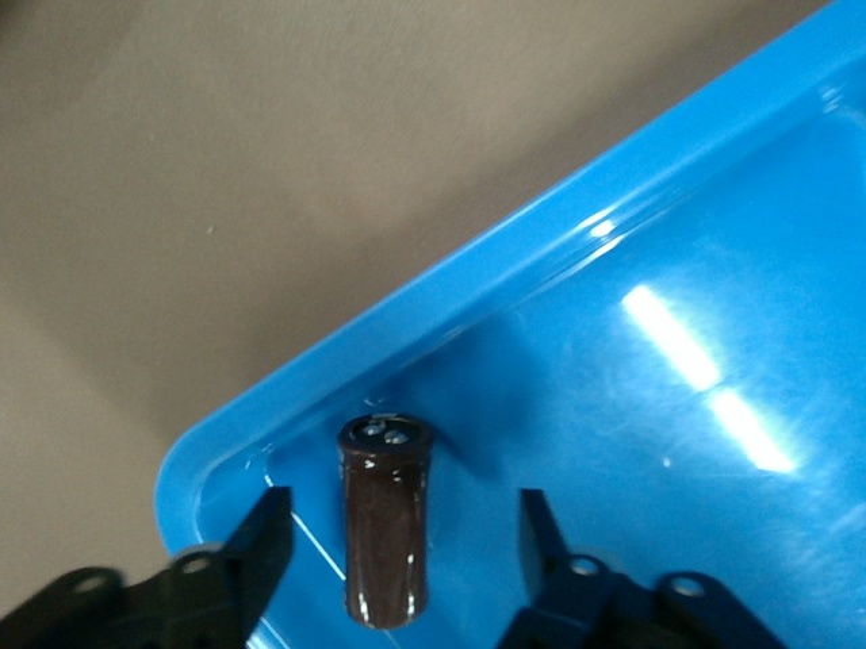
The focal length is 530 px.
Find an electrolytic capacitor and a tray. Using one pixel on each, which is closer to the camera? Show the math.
Electrolytic capacitor: pixel (386, 527), depth ≈ 15.4 cm
Tray: pixel (474, 284), depth ≈ 13.4 cm
Depths: 13.4 < 15.4
Closer to the camera: tray
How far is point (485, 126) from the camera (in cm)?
15.3
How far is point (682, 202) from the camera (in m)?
0.149
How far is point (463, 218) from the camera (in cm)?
16.0
